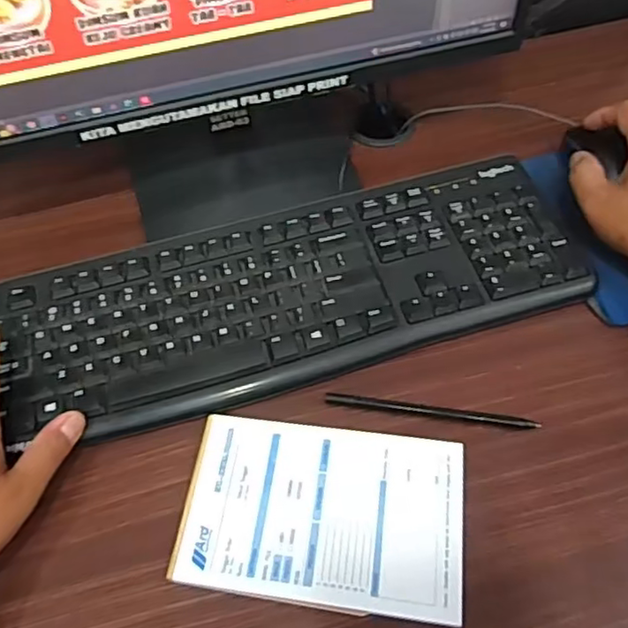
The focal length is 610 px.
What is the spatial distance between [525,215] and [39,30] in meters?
0.371

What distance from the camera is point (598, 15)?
67.2 centimetres

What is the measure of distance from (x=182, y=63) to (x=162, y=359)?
220 mm

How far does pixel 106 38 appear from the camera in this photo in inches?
16.56

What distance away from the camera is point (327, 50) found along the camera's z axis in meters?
0.479

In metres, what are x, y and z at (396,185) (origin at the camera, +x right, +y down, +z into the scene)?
(0.068, -0.107, 0.507)

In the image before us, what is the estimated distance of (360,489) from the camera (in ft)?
1.248

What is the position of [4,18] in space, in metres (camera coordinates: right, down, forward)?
(-0.199, -0.191, 0.392)

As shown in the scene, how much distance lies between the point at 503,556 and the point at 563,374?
0.133 meters

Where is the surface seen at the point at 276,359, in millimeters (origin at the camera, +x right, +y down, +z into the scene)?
(-26, 32, 423)

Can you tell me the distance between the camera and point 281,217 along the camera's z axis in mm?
492

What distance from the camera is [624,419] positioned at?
15.98 inches

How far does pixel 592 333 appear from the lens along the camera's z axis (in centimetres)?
44.2

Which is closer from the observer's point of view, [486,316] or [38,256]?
[486,316]

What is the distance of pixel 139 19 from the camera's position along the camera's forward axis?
417 mm

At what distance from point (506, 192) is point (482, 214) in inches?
1.21

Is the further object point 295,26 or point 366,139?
point 366,139

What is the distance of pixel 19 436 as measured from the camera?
0.407m

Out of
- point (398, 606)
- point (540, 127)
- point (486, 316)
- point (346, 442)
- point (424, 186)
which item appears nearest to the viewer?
point (398, 606)

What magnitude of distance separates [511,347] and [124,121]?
0.336 meters

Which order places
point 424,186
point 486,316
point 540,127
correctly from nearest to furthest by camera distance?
point 486,316 < point 424,186 < point 540,127

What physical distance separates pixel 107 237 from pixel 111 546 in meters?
0.259

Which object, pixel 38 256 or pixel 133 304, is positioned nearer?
pixel 133 304
